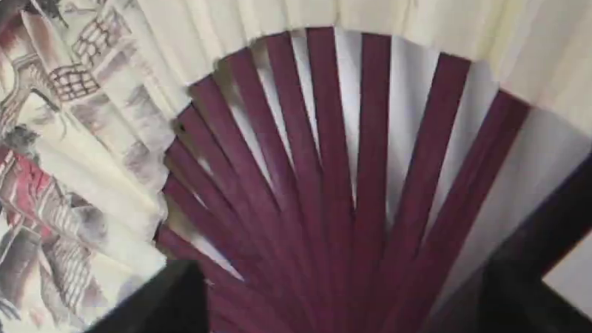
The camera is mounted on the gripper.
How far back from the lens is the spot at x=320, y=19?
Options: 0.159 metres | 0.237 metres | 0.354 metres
0.159 metres
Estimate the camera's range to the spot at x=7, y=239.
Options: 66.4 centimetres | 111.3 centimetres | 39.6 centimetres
39.6 centimetres
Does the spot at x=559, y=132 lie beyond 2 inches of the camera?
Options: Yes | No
Yes
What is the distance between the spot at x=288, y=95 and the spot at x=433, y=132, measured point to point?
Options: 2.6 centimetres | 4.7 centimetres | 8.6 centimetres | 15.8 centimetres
4.7 centimetres
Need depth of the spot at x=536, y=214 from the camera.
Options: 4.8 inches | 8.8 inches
4.8 inches
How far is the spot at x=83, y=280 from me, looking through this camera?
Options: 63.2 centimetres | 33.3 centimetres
33.3 centimetres
